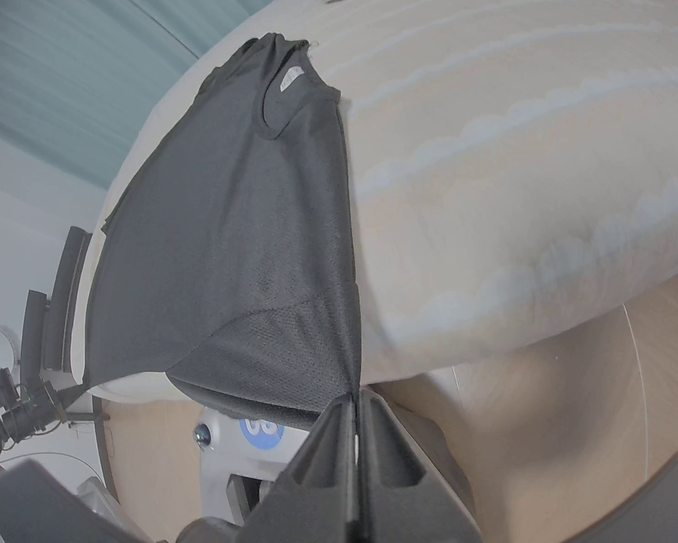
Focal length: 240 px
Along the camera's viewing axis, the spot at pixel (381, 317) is 10.7 cm out.
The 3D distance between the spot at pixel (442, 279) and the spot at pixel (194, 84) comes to 82.9 cm.
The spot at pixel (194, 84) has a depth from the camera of 51.1 cm.
